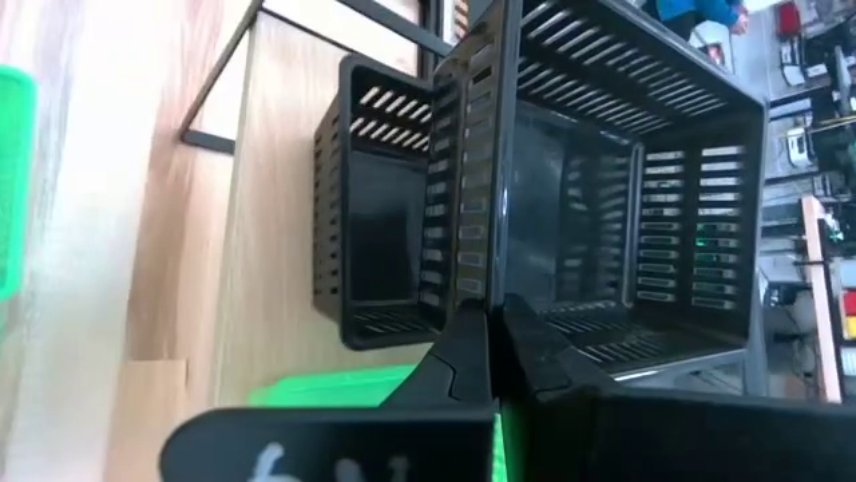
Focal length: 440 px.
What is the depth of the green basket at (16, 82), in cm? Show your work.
Physical size ≈ 10.6 cm
Edges: (18, 71), (18, 288)
Size in pixels = 288 - 71 = 217 px
Depth = focal length · physical size / size in pixels = 440 · 10.6 / 217 = 21.5 cm
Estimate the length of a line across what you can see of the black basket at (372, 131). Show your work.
Physical size ≈ 11.4 cm
Edges: (364, 57), (379, 347)
Size in pixels = √((379 - 364)² + (347 - 57)²) = 290 px
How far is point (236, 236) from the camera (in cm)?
18.7
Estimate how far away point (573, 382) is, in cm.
6.4
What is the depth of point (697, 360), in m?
0.159
